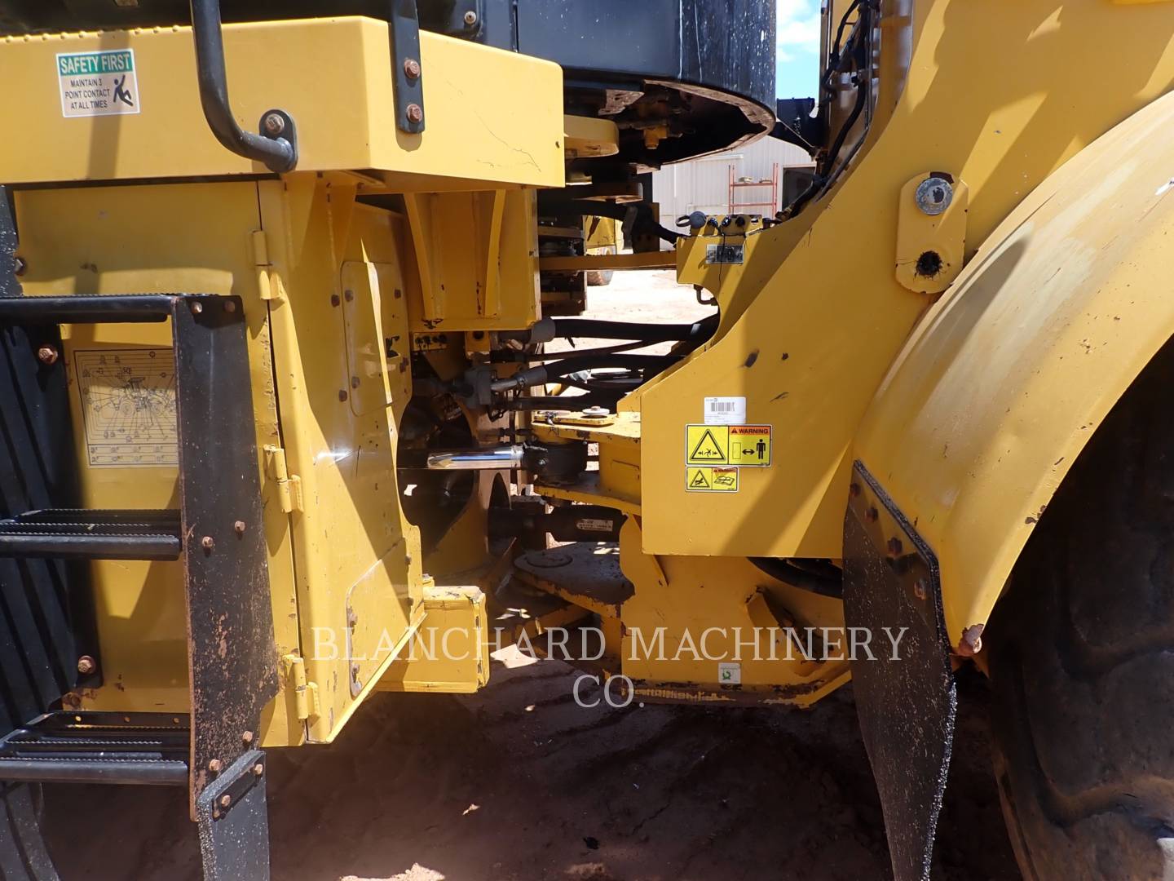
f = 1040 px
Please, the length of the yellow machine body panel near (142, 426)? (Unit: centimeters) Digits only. 120.0
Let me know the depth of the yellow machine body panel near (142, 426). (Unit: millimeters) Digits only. 2410
